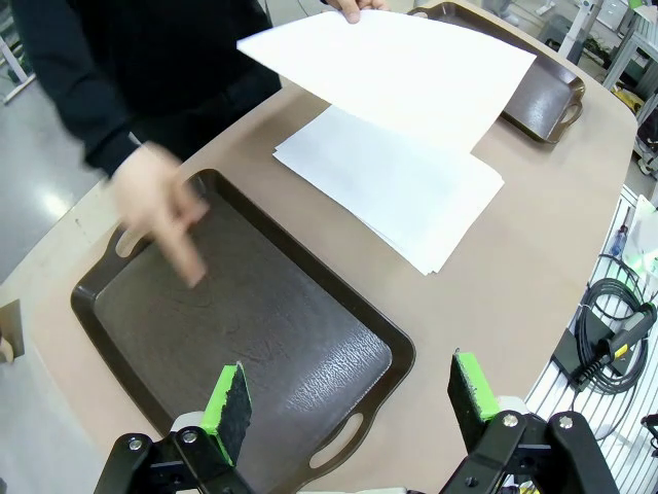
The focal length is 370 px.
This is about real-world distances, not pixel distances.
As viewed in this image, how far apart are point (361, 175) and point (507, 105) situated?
33.9 cm

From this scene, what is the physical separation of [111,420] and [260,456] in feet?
0.67

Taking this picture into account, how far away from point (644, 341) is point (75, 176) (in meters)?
2.31

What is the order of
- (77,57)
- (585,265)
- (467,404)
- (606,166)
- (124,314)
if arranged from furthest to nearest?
(606,166), (585,265), (124,314), (77,57), (467,404)

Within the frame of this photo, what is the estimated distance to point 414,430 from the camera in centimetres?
40.6

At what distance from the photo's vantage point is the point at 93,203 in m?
1.51

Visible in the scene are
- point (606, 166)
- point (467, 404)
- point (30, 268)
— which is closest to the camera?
point (467, 404)

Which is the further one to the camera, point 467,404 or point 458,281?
point 458,281

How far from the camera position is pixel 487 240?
50.1 cm

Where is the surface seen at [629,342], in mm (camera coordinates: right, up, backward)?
(570, -150, -546)

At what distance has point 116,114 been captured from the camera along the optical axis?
34.5 cm

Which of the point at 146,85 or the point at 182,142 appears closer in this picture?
the point at 146,85

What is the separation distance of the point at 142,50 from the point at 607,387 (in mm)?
1014

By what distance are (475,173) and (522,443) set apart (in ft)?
1.72

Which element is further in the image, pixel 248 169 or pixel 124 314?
pixel 248 169

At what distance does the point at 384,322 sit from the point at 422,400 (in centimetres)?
10.8

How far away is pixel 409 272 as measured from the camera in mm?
480

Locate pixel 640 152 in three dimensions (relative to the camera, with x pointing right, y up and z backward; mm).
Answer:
(1932, 710, -1702)

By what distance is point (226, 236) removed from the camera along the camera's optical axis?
0.49 metres

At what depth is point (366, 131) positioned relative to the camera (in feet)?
1.85

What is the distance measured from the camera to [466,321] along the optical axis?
1.499 ft

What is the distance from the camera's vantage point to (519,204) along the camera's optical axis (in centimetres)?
52.7

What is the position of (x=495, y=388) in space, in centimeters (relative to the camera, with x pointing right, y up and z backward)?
(20.4, -15.8, -42.6)
